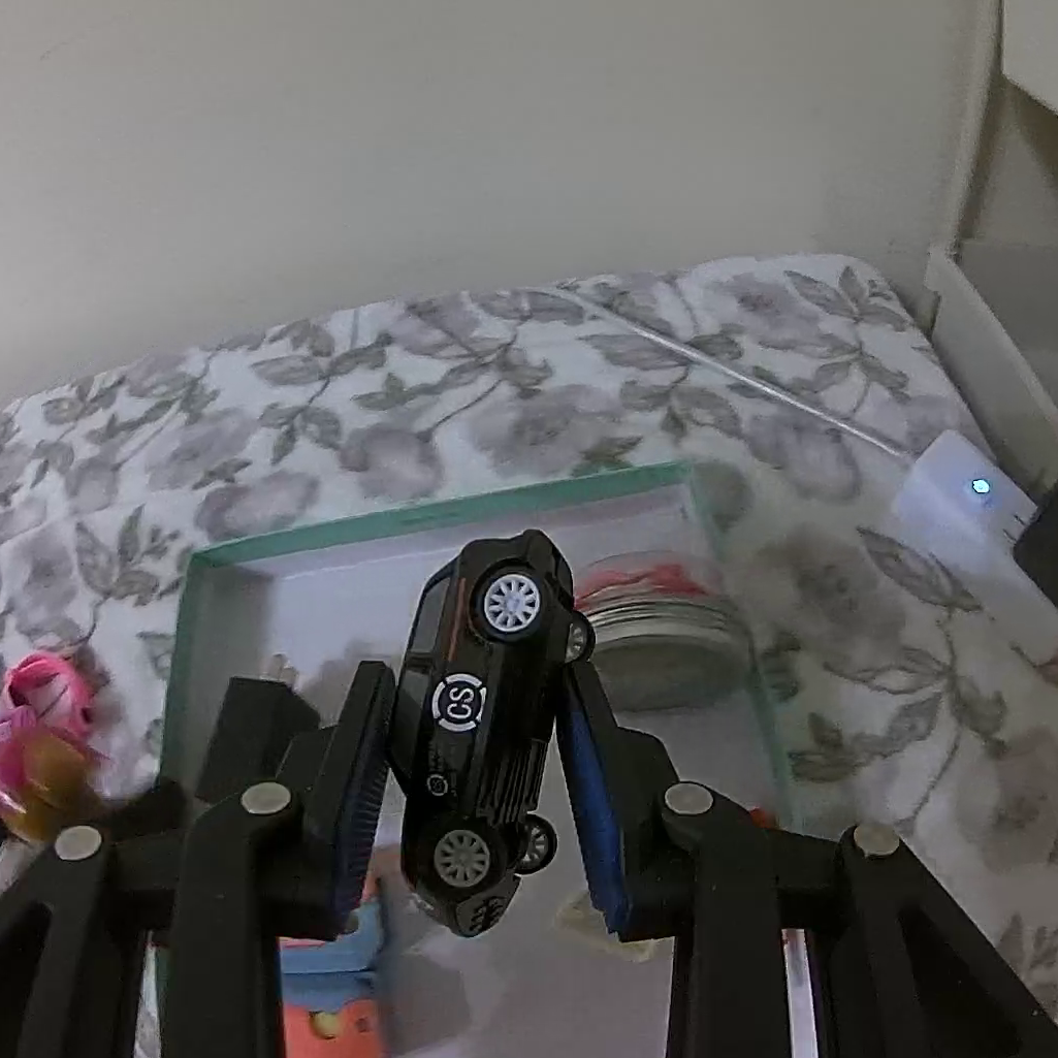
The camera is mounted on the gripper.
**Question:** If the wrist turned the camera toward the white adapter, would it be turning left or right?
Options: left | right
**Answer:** right

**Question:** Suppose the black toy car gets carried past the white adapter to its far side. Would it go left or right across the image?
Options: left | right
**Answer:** right

